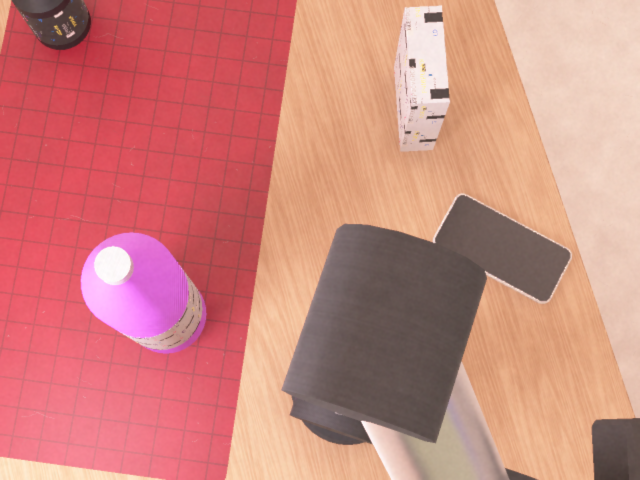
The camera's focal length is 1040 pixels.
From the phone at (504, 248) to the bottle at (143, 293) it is 45.4 cm.
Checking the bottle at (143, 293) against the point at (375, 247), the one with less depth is the point at (375, 247).
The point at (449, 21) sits 124.3 cm from the camera.
